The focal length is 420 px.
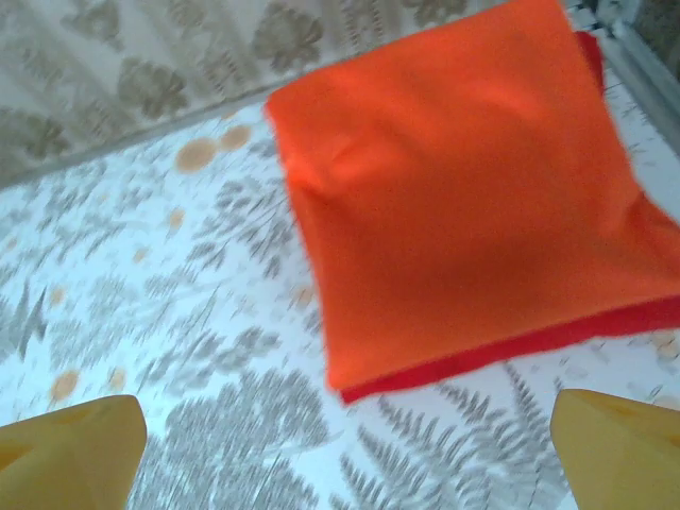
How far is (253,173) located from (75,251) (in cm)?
17.2

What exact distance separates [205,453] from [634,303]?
245 millimetres

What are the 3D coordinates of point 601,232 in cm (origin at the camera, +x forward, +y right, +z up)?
(19.9, 12.5, 1.1)

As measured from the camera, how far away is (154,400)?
27.5 centimetres

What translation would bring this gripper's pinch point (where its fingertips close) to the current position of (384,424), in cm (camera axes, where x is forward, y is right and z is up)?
(13.9, 2.2, -6.0)

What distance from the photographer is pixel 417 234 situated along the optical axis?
212 mm

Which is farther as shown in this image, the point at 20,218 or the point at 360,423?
the point at 20,218

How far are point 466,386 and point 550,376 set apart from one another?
0.146ft

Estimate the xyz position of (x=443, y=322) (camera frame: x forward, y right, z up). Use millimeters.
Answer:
(194, 47, -32)

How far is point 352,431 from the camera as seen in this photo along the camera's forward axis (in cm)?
23.5

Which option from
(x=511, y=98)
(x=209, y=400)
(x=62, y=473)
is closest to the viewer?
(x=62, y=473)

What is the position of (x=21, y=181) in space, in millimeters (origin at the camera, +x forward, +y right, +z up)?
(432, -338, 77)

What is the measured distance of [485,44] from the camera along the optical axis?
23.9 centimetres

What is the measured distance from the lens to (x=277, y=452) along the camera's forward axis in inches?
9.47

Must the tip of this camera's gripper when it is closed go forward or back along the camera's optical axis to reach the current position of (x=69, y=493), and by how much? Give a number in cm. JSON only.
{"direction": "back", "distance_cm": 2.3}

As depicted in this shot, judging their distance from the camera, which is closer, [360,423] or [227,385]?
[360,423]

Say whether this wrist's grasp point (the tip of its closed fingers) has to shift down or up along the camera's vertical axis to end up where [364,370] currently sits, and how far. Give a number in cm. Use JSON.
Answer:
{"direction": "down", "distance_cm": 1.9}

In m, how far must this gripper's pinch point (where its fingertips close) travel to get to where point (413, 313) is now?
0.109

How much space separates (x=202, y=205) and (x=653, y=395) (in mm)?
326

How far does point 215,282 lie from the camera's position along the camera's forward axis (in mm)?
306

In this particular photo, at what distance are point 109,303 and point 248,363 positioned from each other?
136 mm

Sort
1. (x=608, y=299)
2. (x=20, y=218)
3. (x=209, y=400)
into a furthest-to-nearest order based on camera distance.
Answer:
(x=20, y=218) → (x=209, y=400) → (x=608, y=299)

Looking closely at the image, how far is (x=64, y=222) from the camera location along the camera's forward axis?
0.380m

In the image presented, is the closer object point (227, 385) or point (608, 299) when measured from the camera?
point (608, 299)

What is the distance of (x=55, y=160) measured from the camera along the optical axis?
1.480ft

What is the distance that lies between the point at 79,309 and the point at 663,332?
0.397 metres

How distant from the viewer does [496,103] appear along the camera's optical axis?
22.9cm
